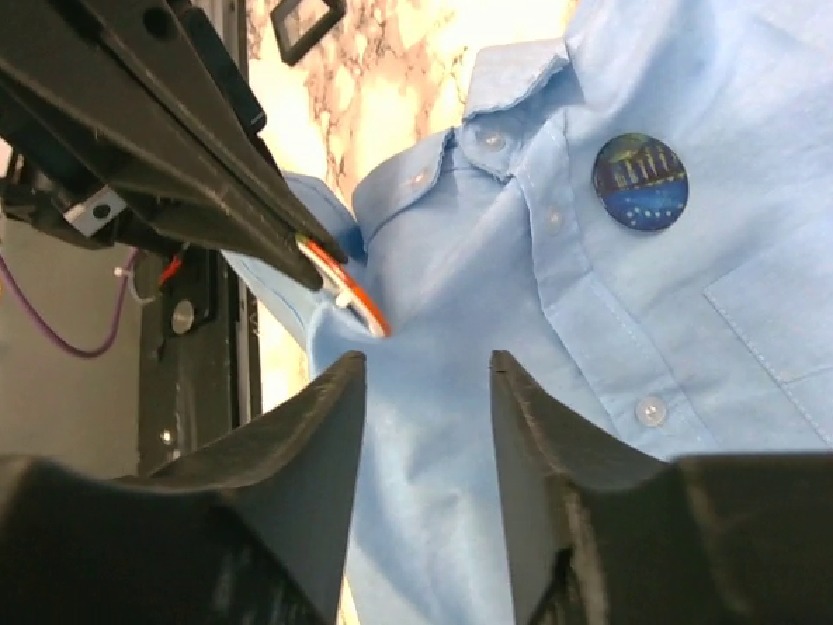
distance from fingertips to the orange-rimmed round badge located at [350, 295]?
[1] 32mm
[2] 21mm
[1]
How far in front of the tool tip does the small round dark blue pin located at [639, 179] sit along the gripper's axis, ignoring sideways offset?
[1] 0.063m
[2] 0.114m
[2]
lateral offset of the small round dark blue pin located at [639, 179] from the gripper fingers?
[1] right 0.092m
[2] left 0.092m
[1]
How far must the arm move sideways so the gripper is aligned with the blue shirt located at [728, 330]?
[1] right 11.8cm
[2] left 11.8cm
[1]
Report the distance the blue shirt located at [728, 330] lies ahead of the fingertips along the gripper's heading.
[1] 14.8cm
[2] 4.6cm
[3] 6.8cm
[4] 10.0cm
[2]
